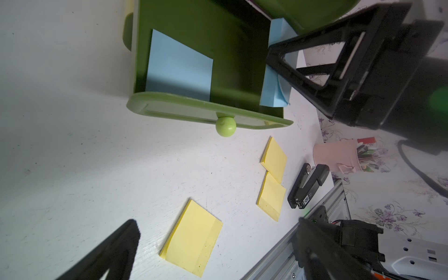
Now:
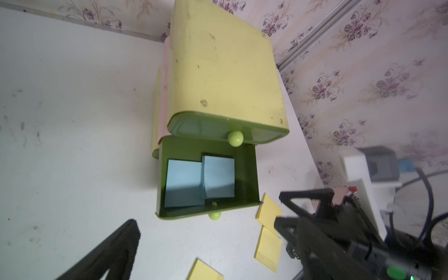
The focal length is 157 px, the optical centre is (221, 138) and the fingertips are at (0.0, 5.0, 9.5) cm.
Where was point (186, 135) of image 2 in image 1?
out of view
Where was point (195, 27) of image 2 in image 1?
out of view
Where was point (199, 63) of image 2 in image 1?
out of view
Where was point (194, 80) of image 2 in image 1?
out of view
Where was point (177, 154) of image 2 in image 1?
[163, 27]
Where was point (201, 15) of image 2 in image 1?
out of view
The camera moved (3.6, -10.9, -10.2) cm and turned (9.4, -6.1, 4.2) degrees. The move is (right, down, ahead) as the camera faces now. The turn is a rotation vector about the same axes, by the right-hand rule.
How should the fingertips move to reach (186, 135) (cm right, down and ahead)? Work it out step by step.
Match in image 1: out of view, so can't triangulate
Depth ≈ 22.9 cm
Right of the camera = (x - centre x) × depth / focal length = (186 - 221) × 22.9 / 157 = -5.1 cm
Down from the camera = (y - centre y) × depth / focal length = (135 - 138) × 22.9 / 157 = -0.4 cm
Offset = (right, down, depth) - fingertips = (-5.1, -0.4, 22.9) - (0.0, 5.0, 9.5) = (-5.1, -5.4, 13.4) cm
Between the fingers? no
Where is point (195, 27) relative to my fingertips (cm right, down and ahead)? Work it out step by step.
Match in image 1: out of view, so can't triangulate
Depth ≈ 21.5 cm
Right of the camera ≈ -3.6 cm
Down from the camera ≈ -14.2 cm
Offset = (right, down, depth) - fingertips = (-3.6, -14.2, 21.5) - (0.0, 5.0, 9.5) = (-3.6, -19.2, 12.0) cm
Between the fingers? no
